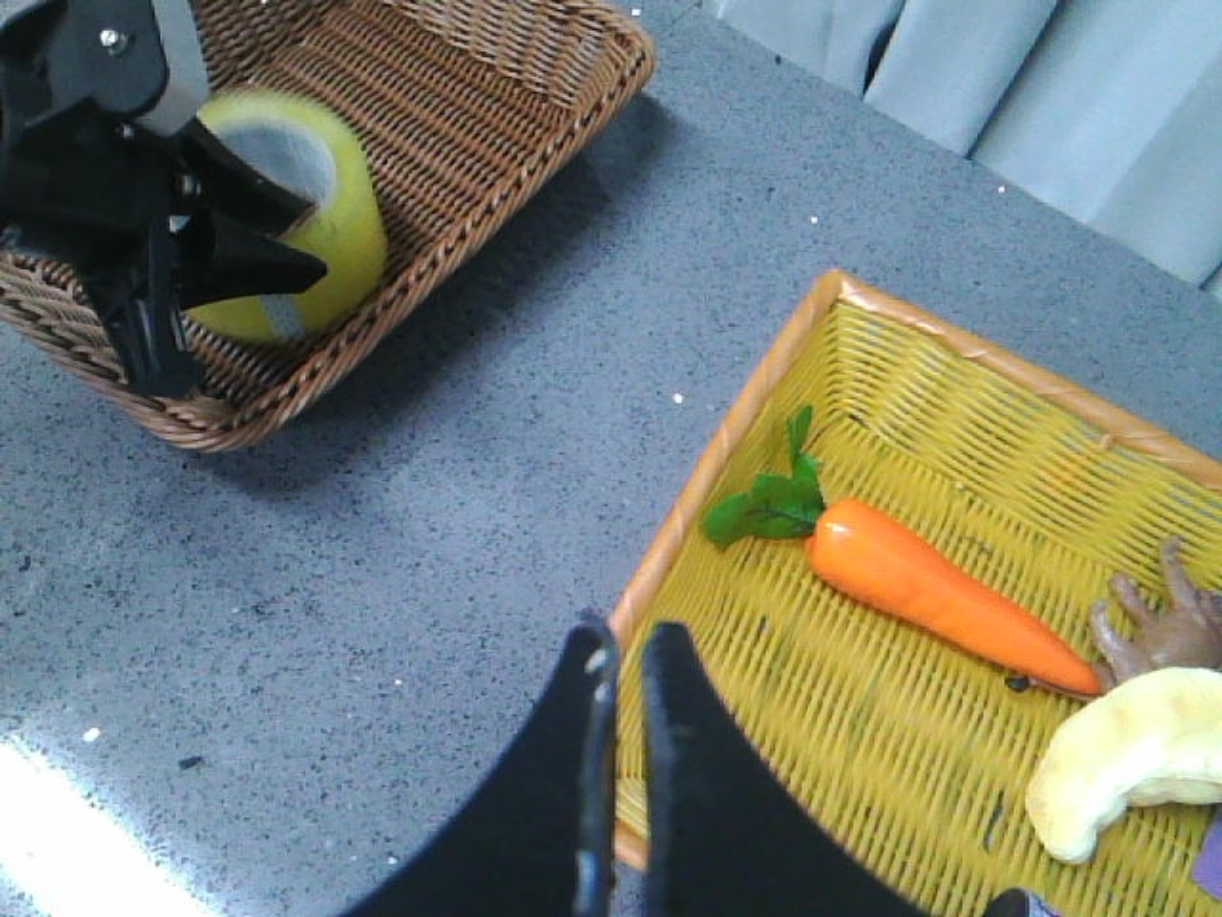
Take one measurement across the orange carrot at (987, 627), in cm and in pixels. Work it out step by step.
Real size ≈ 14.1 cm
Edges: (816, 524), (1097, 694)
Size in the image = √((1097 − 816)² + (694 − 524)²) = 328 px
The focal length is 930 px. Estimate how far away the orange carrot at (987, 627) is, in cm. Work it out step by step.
Depth = focal length × real size ÷ size in the image = 930 × 14.1 ÷ 328 = 40.0 cm
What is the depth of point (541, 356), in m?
0.49
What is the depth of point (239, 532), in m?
0.43
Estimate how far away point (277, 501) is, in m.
0.44
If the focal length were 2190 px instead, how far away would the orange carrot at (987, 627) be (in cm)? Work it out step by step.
Depth = focal length × real size ÷ size in the image = 2190 × 14.1 ÷ 328 = 94.1 cm
